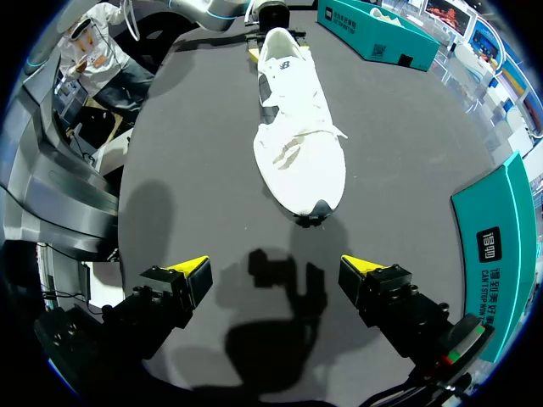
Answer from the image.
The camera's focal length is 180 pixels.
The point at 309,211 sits 7.1 in from the camera.
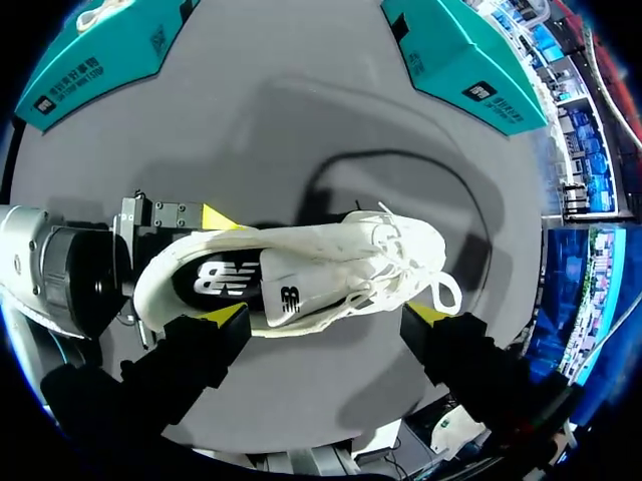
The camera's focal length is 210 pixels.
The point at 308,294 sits 5.1 in from the camera.
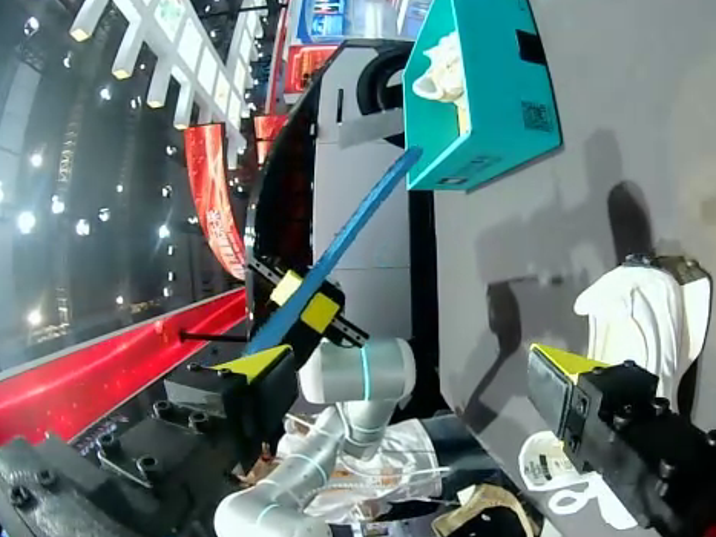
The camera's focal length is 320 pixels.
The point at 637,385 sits 2.2 in from the camera.
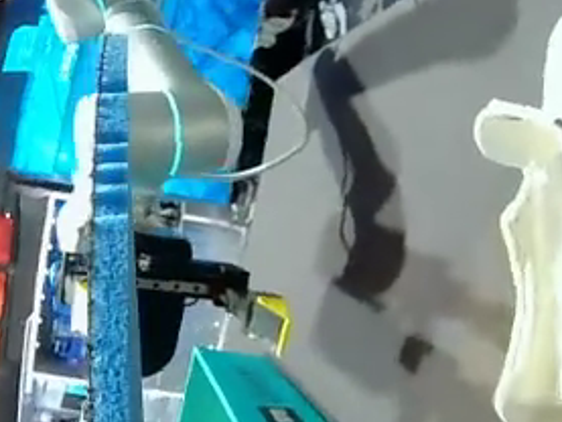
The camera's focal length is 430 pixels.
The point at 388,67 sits 23.6 in from the camera.
